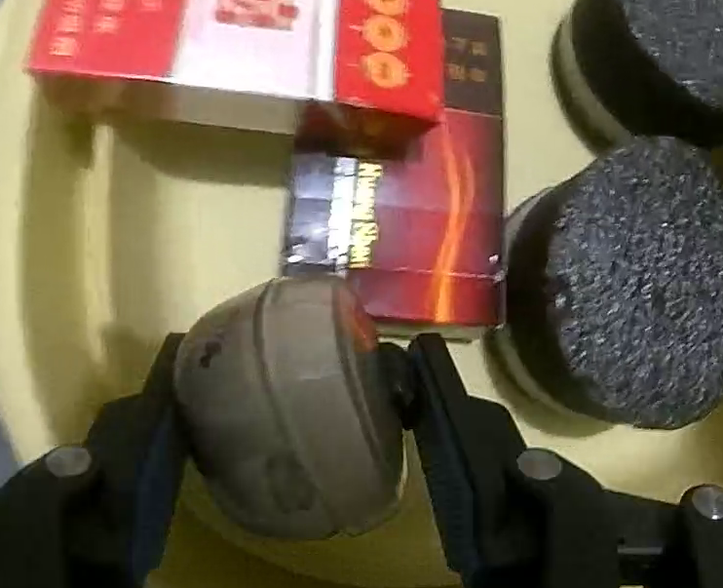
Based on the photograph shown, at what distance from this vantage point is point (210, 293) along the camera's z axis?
143 mm

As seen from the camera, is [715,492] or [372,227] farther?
[372,227]

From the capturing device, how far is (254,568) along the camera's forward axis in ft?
0.422

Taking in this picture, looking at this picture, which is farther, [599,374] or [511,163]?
[511,163]

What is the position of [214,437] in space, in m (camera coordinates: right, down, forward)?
(-0.024, 0.025, 0.098)

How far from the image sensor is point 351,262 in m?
0.129

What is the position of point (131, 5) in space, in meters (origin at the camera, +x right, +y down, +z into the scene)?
(-0.045, -0.056, 0.101)

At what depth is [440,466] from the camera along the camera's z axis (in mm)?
93

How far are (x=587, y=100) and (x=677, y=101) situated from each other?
2.9 cm

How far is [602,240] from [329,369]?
6.2cm

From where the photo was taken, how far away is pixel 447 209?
13.3 centimetres

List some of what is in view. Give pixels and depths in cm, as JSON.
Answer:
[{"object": "grey ball", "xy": [292, 425], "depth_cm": 9.5}]

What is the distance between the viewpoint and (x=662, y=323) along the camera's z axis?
0.117 meters

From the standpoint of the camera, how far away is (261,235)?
5.74 inches

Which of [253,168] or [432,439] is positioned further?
[253,168]

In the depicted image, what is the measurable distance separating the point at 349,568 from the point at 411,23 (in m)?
0.124

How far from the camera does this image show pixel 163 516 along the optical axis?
86mm

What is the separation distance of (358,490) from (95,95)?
0.092m
